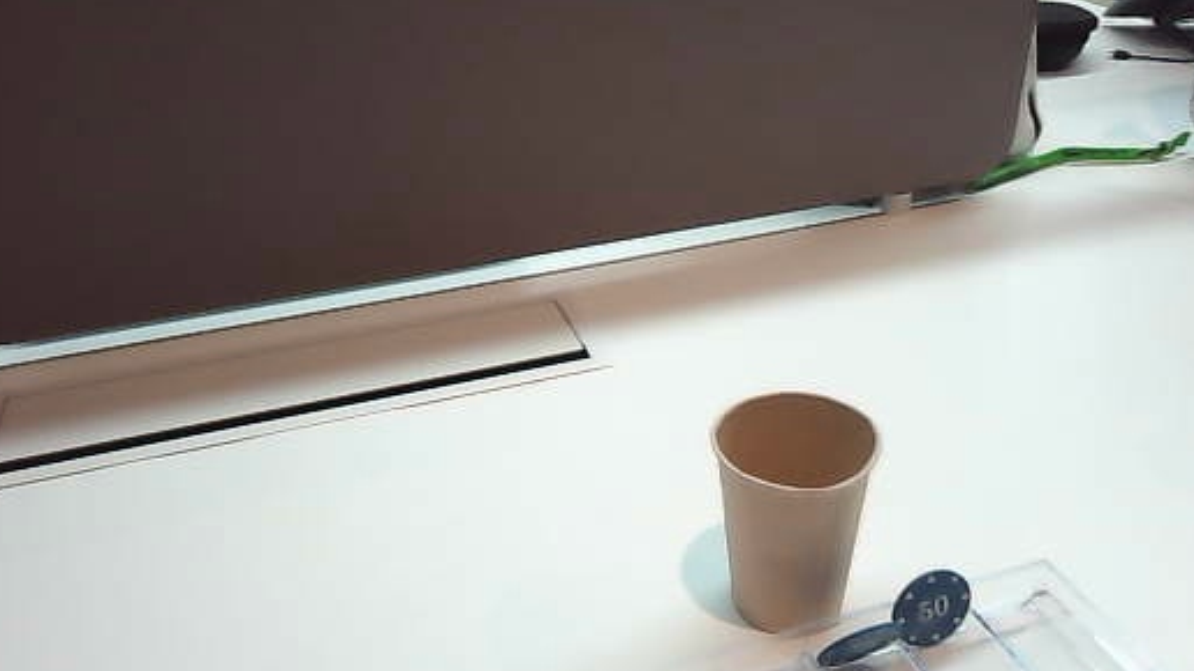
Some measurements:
<question>Tell me the width of the cup near (797, 452) in the real world. (Unit: cm)</question>
<answer>5.9</answer>
<question>The cup near (797, 452) — depth? (Unit: cm)</question>
<answer>49.4</answer>
<question>What would the cup near (797, 452) measure tip to tip? (Unit: cm)</question>
<answer>10.5</answer>
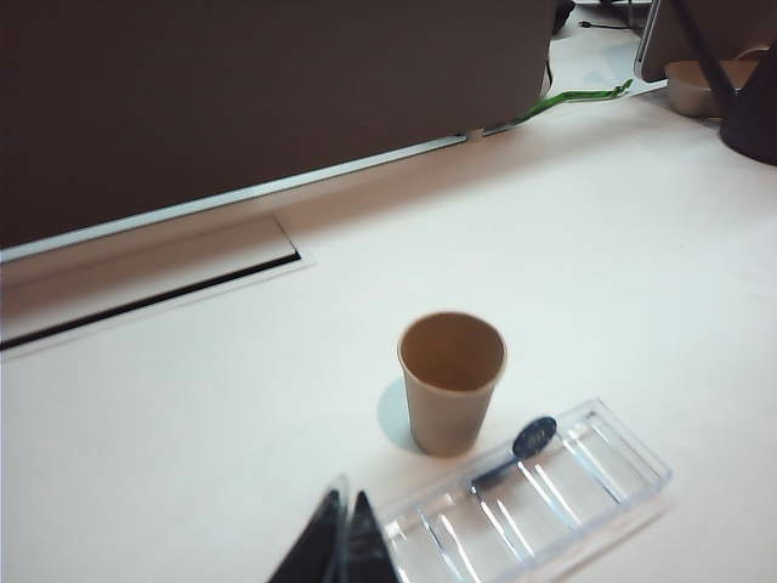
<question>The cup near (452, 352) — depth? (Unit: cm)</question>
<answer>40.9</answer>
